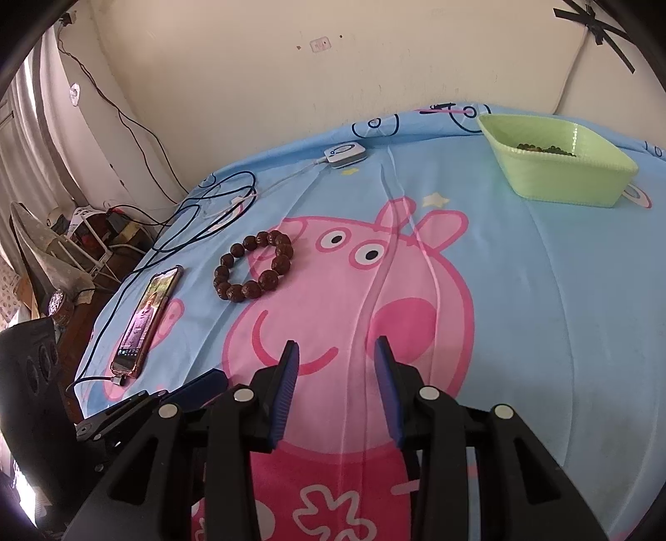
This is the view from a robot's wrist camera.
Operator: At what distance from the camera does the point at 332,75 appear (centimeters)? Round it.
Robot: 33
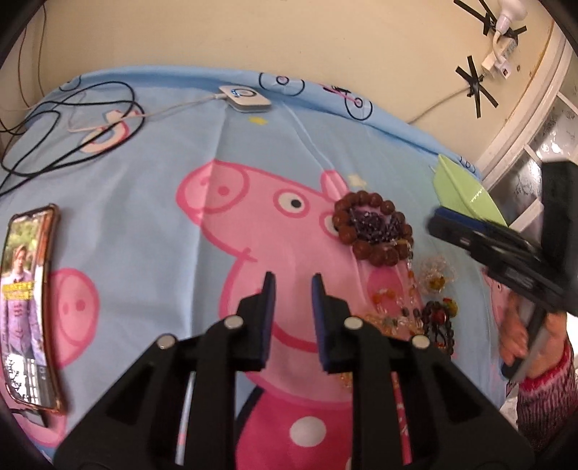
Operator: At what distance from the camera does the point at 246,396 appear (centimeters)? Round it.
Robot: 10
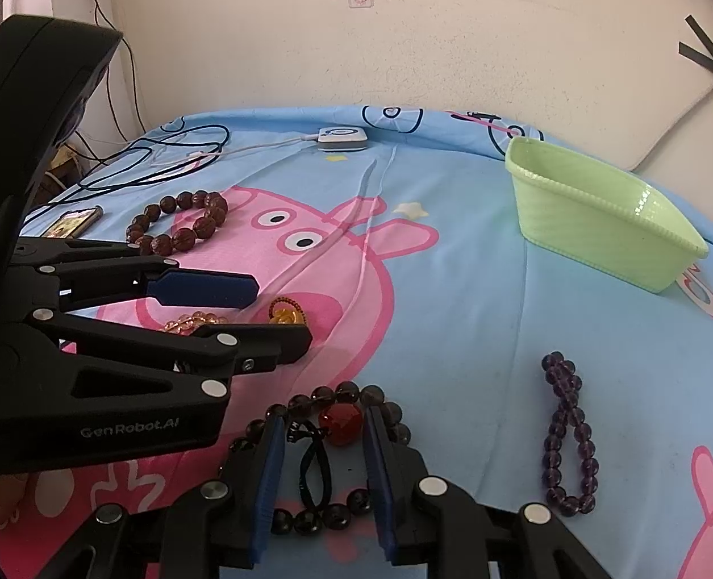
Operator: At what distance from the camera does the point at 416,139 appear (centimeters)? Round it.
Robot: 41
